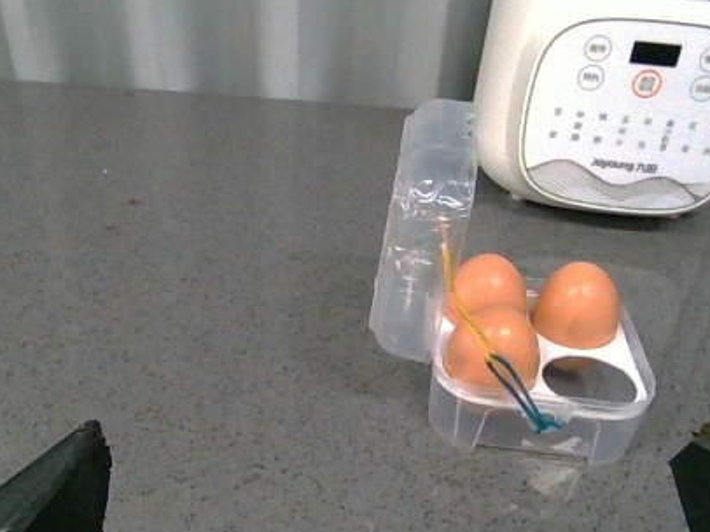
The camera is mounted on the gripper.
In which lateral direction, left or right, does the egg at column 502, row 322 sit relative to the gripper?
Right, as far as I can tell.
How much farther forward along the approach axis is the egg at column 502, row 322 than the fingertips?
Estimated 18.7 cm.
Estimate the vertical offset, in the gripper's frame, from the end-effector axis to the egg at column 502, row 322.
Move 9.4 cm down.
